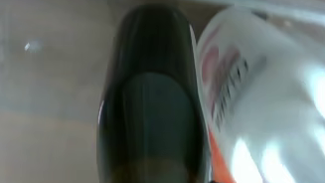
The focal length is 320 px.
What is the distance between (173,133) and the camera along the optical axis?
89mm

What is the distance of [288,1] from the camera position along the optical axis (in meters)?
0.209

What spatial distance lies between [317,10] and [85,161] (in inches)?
7.81

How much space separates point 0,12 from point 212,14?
13.7cm

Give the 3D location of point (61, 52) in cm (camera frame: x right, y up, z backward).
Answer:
(-6.9, 2.7, -21.5)

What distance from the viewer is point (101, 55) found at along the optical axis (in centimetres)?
21.8

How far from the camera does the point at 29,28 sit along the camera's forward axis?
0.207 m

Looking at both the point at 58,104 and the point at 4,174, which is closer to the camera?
the point at 58,104

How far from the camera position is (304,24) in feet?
0.707

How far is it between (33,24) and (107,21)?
1.95 inches

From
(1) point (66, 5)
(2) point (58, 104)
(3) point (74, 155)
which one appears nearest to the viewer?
(1) point (66, 5)

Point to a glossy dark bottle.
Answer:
(149, 89)

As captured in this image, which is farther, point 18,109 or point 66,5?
point 18,109

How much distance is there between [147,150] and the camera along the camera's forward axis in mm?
83

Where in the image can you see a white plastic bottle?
[258,98]

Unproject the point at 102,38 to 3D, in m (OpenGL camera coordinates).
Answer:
(-0.040, 0.036, -0.213)

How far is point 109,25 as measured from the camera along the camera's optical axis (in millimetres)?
210

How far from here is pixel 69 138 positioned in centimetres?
24.5
